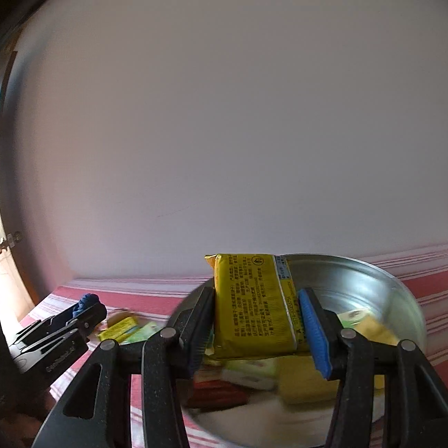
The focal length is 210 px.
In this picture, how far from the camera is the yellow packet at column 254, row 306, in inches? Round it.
approx. 4 inches
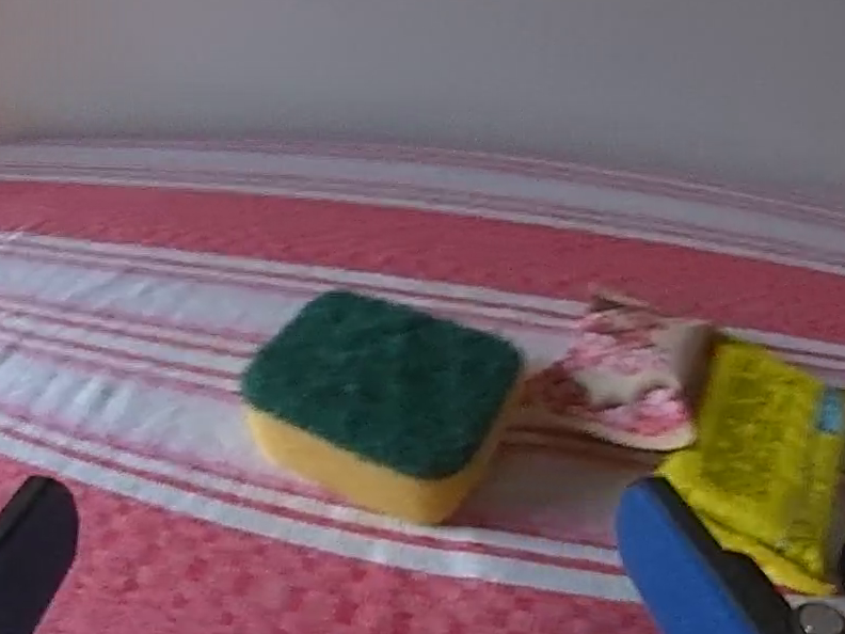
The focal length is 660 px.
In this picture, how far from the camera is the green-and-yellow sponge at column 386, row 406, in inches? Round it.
approx. 7 inches
